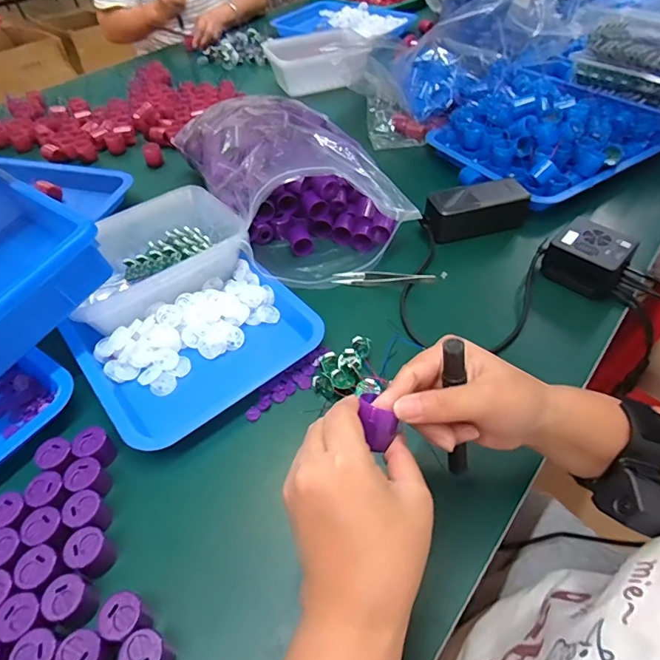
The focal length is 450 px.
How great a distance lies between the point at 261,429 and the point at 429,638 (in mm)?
214

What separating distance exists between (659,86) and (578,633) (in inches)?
32.77

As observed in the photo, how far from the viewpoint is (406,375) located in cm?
30.2

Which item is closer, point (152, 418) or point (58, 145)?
point (152, 418)

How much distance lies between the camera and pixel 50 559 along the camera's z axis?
34.3 centimetres

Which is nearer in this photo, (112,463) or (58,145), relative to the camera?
(112,463)

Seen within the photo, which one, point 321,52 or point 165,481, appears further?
point 321,52

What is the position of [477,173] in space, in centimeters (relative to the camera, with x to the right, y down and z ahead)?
(22.6, -24.0, 68.6)

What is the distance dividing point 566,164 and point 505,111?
0.431 ft

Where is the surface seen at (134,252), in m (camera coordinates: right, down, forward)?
(-0.250, -0.100, 0.576)

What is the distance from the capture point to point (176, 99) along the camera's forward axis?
2.933ft

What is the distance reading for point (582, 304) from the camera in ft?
1.77

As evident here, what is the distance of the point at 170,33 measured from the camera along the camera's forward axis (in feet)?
4.33

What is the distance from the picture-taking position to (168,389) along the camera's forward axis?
1.535 feet

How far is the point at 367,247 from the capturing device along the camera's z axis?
610mm

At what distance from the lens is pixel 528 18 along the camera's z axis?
2.590ft

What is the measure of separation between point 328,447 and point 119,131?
821mm

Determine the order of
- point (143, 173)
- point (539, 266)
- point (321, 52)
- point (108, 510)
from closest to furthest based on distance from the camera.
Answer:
point (108, 510) < point (539, 266) < point (143, 173) < point (321, 52)

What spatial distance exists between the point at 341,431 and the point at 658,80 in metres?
0.84

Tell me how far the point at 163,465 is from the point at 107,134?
666mm

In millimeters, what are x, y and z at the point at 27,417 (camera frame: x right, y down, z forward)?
(-300, 86, 450)

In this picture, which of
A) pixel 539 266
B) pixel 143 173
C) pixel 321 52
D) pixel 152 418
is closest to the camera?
pixel 152 418

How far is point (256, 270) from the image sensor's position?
53.2 cm
